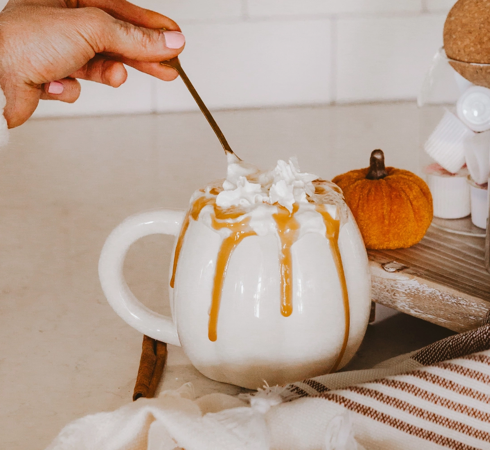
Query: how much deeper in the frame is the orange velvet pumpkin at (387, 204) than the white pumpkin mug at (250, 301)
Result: 9.7 centimetres
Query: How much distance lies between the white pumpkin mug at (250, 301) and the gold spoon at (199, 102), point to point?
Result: 12.3 centimetres
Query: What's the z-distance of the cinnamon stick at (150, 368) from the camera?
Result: 49.8 centimetres
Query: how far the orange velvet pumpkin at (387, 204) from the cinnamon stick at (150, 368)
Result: 17.6 centimetres
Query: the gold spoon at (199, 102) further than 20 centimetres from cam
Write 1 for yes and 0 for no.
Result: 1
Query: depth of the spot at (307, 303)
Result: 45.0 centimetres
